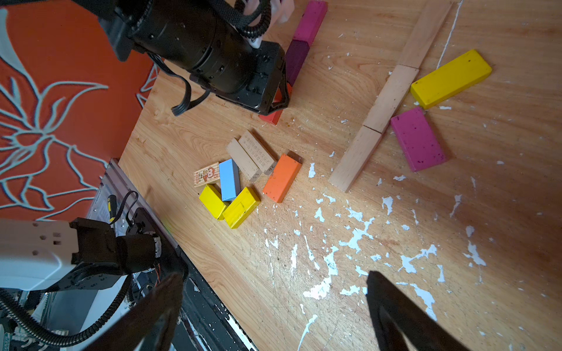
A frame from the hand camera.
How far is the magenta block at (418, 138) from me, looking through this camera?
Options: 8.2 inches | 16.6 inches
8.2 inches

dist the yellow block at (451, 78) to the magenta block at (418, 138)?
Options: 1.1 inches | 1.7 inches | 4.1 inches | 2.6 inches
2.6 inches

Point (493, 134) and point (188, 135): how much farther off is the second one?
Options: 4.1 inches | 1.0 inches | 8.4 inches | 2.0 inches
8.4 inches

